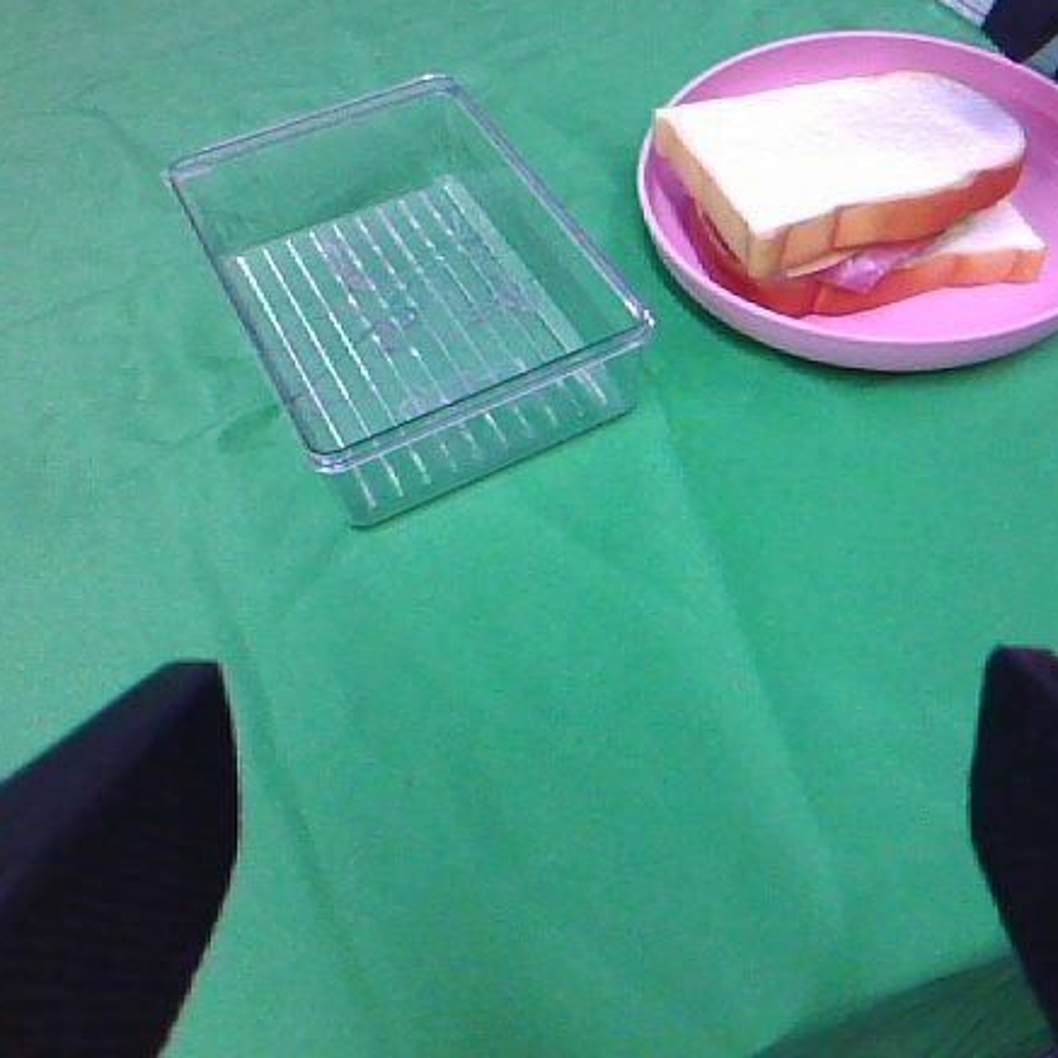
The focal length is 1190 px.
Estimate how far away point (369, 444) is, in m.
0.401
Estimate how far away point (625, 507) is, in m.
0.441
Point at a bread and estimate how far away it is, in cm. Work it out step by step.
Pixel: (812, 173)
Opposite edges: (692, 195), (1024, 141)
Size in the image = sqrt((1024 - 692)^2 + (195 - 141)^2) = 336 px
Actual size: about 13.8 cm
Distance = focal length * actual size / size in the image = 1190 * 13.8 / 336 = 48.9 cm
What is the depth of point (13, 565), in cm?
43.4
